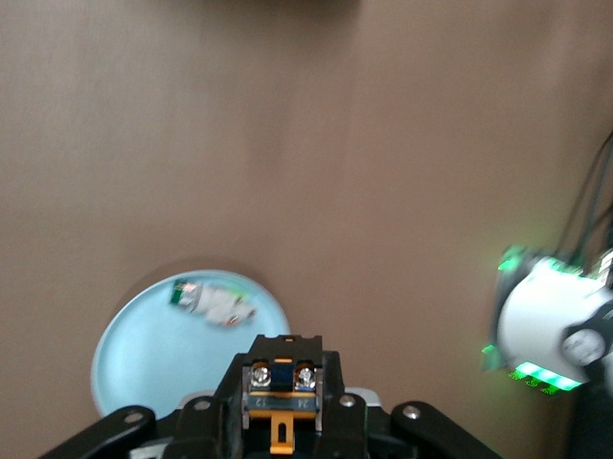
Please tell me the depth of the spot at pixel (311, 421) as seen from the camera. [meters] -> Around 0.139 m.
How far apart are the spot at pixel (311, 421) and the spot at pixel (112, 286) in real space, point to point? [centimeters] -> 27.2 cm
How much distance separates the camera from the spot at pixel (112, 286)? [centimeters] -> That's 33.9 cm.
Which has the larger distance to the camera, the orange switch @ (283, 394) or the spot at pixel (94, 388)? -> It's the spot at pixel (94, 388).
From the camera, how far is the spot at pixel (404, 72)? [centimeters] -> Around 43.7 cm.
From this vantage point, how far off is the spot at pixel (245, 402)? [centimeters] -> It's about 13.6 cm away.
